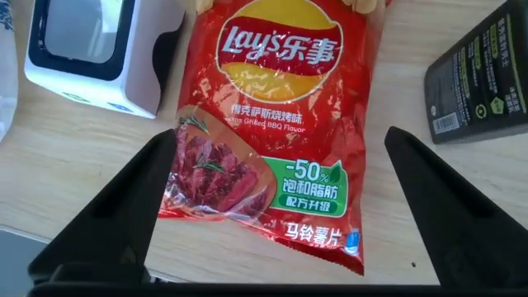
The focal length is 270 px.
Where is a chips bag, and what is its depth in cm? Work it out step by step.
Location: (273, 124)
Endpoints: (178, 119), (363, 136)
Size in the image = sqrt((363 - 178)^2 + (136 - 119)^2) = 186 px
Physical size ≈ 13.4 cm
Depth = focal length * physical size / size in the image = 270 * 13.4 / 186 = 19.5 cm
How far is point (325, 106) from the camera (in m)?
0.188
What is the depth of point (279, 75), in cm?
19.0
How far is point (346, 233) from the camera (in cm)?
18.9
